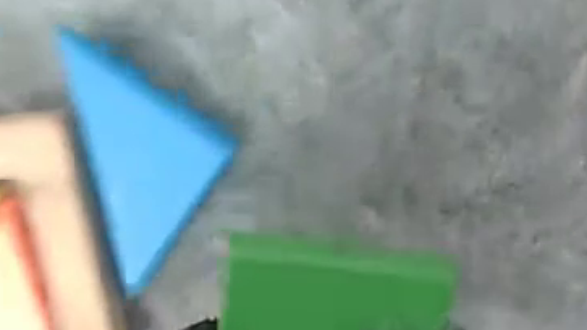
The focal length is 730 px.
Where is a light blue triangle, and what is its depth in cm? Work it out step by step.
Pixel: (147, 159)
Opposite edges: (88, 164), (218, 124)
Span in pixels = √((218 - 88)² + (164 - 124)²) = 136 px
Real span ≈ 2.5 cm
Depth = focal length × real span / span in pixels = 730 × 2.5 / 136 = 13.4 cm
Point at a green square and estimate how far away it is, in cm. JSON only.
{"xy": [332, 313], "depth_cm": 12.3}
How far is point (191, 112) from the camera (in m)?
0.134
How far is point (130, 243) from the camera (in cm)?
13.7
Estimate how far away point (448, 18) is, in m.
0.132
